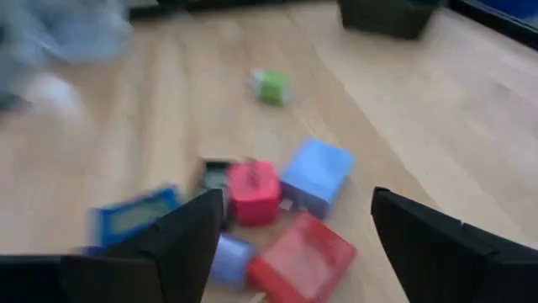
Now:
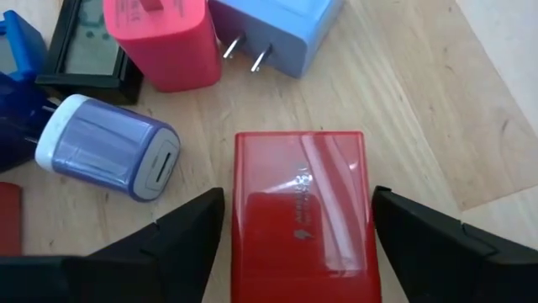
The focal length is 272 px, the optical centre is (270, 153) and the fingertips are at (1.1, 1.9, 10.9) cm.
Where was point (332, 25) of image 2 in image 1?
[342, 191]
